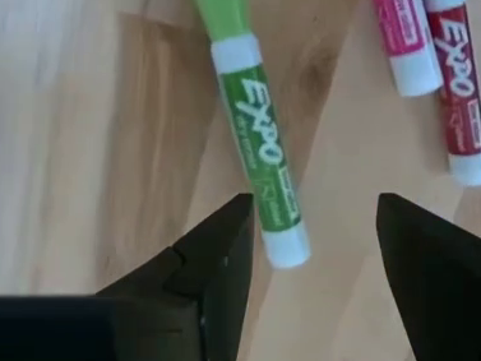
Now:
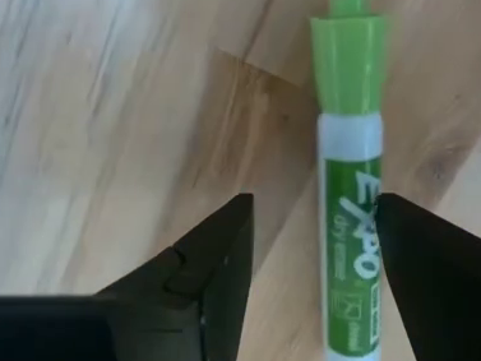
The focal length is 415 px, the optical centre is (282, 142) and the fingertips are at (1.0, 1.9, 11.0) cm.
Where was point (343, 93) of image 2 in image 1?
[221, 22]
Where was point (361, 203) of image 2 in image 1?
[252, 102]
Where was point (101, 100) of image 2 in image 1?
[40, 66]
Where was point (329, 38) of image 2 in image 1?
out of view
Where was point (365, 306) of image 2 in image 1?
[278, 187]
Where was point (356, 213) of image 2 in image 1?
[250, 111]
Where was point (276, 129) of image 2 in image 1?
[181, 67]
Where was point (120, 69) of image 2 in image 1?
[50, 40]
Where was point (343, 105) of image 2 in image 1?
[224, 31]
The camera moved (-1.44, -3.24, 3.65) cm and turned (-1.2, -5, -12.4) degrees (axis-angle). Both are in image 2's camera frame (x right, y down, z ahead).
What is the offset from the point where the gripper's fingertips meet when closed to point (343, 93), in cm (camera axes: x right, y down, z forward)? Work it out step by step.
Same point in image 1: (221, 22)
Lens distortion: small
Corrected for the turn = (221, 22) rotated by (1.2, 5, 12.4) degrees = (285, 7)
Disparity in y = 7 - 93 = -86 px
Pixels from centre = 7 - 142 = -135 px
Depth = (focal length * move down - pixels from centre * move ahead) / disparity = (415 * (-3.24) - (-135) * 3.65) / (-86) = (-1344.6 - (-492.75)) / (-86) = -851.85 / (-86) = 9.9 cm
Right of the camera = (x - centre x) * depth / focal length = (343 - 282) * 9.9 / 415 = 1.5 cm
Down from the camera = (y - centre y) * depth / focal length = (93 - 142) * 9.9 / 415 = -1.2 cm
From the fingertips = (right, down, depth) - fingertips = (1.5, -1.2, 9.9) - (1.0, 1.9, 11.0) = (0.5, -3.1, -1.1) cm
Would the fingertips close on that exact spot? no
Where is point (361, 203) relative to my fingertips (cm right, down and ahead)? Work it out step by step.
Same point in image 1: (252, 102)
Lens distortion: small
Corrected for the turn = (252, 102) rotated by (1.2, 5, 12.4) degrees = (298, 92)
Disparity in y = 92 - 203 = -111 px
Pixels from centre = 92 - 142 = -50 px
Depth = (focal length * move down - pixels from centre * move ahead) / disparity = (415 * (-3.24) - (-50) * 3.65) / (-111) = (-1344.6 - (-182.5)) / (-111) = -1162.1 / (-111) = 10.5 cm
Right of the camera = (x - centre x) * depth / focal length = (361 - 282) * 10.5 / 415 = 2.0 cm
Down from the camera = (y - centre y) * depth / focal length = (203 - 142) * 10.5 / 415 = 1.5 cm
From the fingertips = (right, down, depth) - fingertips = (2.0, 1.5, 10.5) - (1.0, 1.9, 11.0) = (1.0, -0.4, -0.5) cm
Would the fingertips close on that exact spot? yes
